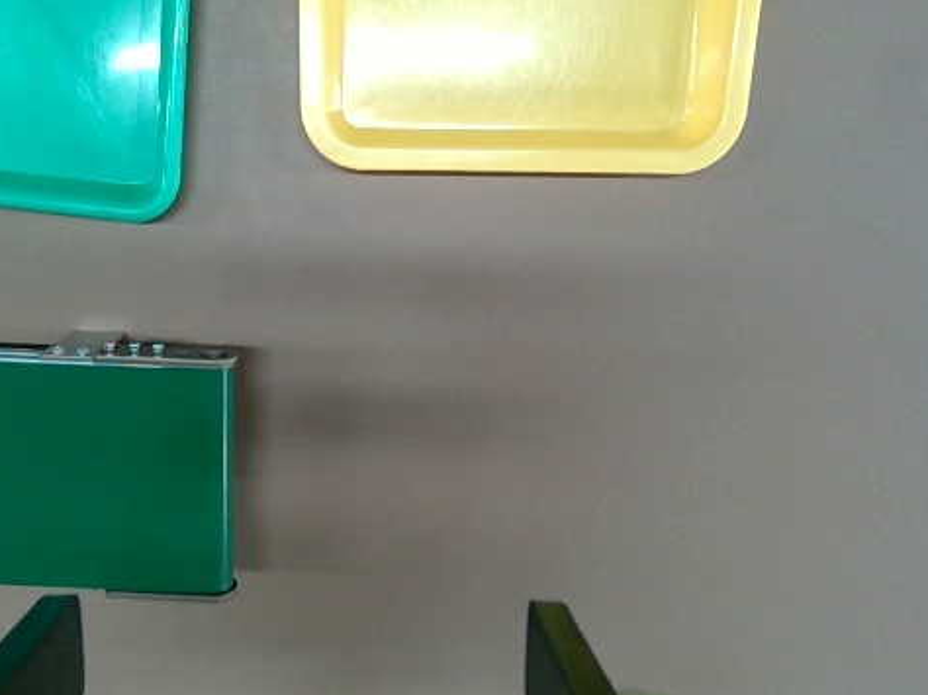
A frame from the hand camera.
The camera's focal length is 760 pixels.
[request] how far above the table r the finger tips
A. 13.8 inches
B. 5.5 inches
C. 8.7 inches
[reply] A
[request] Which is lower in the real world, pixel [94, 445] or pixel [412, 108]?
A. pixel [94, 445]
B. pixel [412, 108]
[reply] B
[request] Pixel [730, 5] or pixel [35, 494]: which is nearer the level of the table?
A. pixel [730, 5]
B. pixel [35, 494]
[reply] A
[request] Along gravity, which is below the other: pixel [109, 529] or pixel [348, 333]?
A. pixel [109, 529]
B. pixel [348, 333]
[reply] B
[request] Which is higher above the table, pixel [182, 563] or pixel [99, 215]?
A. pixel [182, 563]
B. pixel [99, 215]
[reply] A
